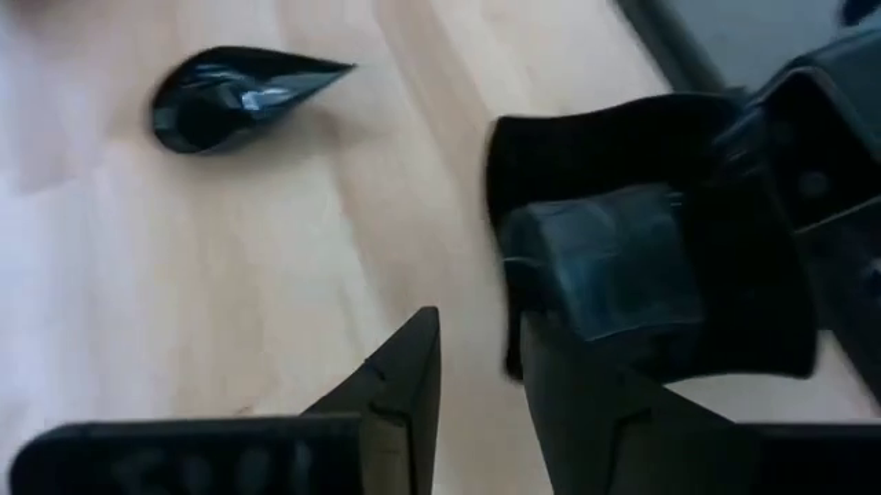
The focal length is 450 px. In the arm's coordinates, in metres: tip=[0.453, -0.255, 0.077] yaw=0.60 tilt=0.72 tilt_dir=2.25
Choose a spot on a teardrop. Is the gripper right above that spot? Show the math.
Teardrop: at (236, 95)
Where the gripper would land: (484, 357)
Error right in the image ≈ -0.096 m
Error up in the image ≈ 0.100 m
Image right, in the arm's axes = (cos(yaw), sin(yaw)) = (cos(0.60), sin(0.60)) = (0.825, 0.565)
Image up, in the arm's axes = (-sin(yaw), cos(yaw)) = (-0.565, 0.825)
Move = error right * image right + error up * image up = -0.096 * (0.825, 0.565) + 0.100 * (-0.565, 0.825) = (-0.136, 0.028) m
New position = tip + move = (0.453, -0.255) + (-0.136, 0.028) = (0.317, -0.227) m
Distance to move = sqrt((-0.136)^2 + 0.028^2) = 0.139 m
Lined up (within 0.02 m)? 0.139 >= 0.02, so no
